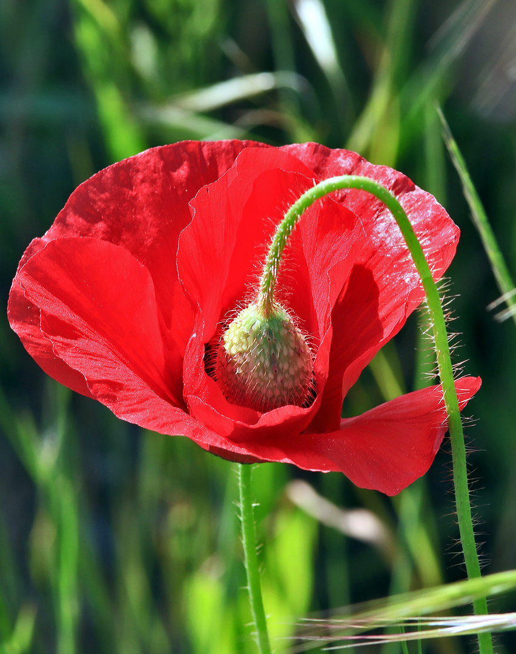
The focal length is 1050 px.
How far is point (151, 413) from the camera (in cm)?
14.8
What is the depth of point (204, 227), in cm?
16.7
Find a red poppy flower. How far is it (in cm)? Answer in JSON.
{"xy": [205, 268], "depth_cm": 16.9}
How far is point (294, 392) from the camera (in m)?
0.169
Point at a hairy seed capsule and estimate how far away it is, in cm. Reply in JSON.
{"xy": [263, 361], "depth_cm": 16.5}
